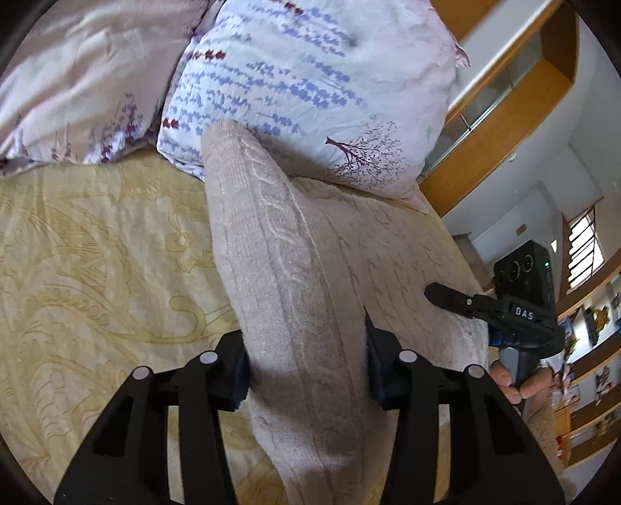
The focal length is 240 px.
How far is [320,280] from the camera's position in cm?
9.8

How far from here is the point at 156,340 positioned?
0.107 meters

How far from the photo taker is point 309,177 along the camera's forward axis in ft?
0.829

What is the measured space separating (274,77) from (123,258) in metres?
0.179

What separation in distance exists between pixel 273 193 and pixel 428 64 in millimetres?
294

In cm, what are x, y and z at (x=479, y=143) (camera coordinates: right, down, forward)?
(111.0, -71.4, 113.9)

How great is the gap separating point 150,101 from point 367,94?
0.206m

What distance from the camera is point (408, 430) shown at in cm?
4.5

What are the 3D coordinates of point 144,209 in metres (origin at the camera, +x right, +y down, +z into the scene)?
(-0.120, -0.032, 0.142)

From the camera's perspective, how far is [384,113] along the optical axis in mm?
221

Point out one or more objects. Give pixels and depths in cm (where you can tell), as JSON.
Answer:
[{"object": "sweater", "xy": [311, 272], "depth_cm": 9.8}, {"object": "flowered pillow", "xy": [311, 86], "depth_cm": 17.5}, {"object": "yellow patterned bedspread", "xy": [97, 253]}]

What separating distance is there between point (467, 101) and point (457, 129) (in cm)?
89.9

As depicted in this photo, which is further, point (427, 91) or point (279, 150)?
point (427, 91)

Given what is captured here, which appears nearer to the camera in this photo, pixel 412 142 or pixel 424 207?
pixel 412 142

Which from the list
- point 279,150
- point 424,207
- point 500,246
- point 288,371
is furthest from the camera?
point 500,246

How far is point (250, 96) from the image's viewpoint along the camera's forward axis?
0.525 ft

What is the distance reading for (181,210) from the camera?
158 mm

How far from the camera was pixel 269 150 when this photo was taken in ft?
0.651
